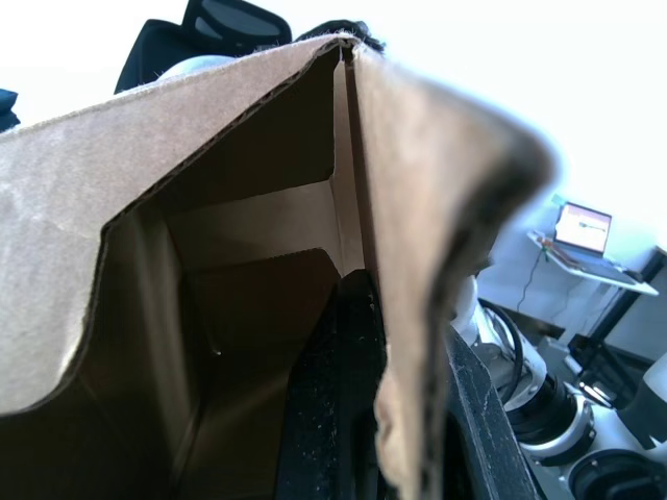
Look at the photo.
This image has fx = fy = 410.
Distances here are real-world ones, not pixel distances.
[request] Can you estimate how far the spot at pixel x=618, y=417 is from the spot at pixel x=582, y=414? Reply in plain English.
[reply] A string stretched from the spot at pixel x=582, y=414 to the spot at pixel x=618, y=417 would measure 4.9cm.
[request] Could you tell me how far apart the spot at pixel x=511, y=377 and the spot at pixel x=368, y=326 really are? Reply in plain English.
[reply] The spot at pixel x=511, y=377 and the spot at pixel x=368, y=326 sit about 27.5cm from each other.
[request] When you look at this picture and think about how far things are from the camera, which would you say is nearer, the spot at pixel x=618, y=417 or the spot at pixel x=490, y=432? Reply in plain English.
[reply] Of the spot at pixel x=618, y=417 and the spot at pixel x=490, y=432, the one in front from the camera's view is the spot at pixel x=490, y=432.
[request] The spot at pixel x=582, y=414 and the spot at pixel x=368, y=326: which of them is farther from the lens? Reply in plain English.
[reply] Of the spot at pixel x=582, y=414 and the spot at pixel x=368, y=326, the one farther from the camera is the spot at pixel x=582, y=414.
